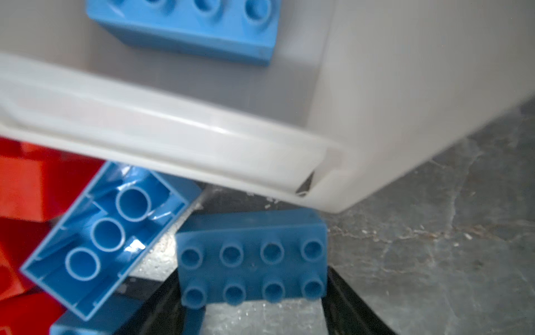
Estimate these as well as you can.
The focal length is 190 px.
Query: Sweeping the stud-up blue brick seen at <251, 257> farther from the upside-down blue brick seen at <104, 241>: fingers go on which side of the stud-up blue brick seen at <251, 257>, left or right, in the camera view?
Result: Left.
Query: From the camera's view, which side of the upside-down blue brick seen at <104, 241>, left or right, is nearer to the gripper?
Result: Right.
